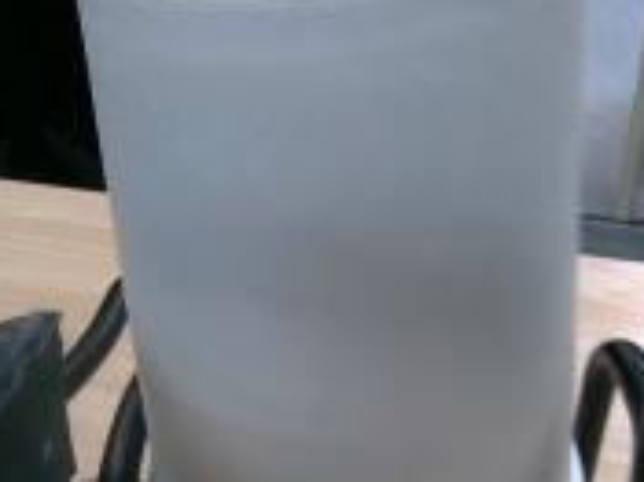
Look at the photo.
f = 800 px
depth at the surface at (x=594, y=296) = 0.350 m
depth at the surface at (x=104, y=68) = 0.087 m
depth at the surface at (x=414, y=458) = 0.095 m
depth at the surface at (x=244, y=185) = 0.081 m
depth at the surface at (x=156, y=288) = 0.095 m
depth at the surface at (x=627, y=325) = 0.333 m
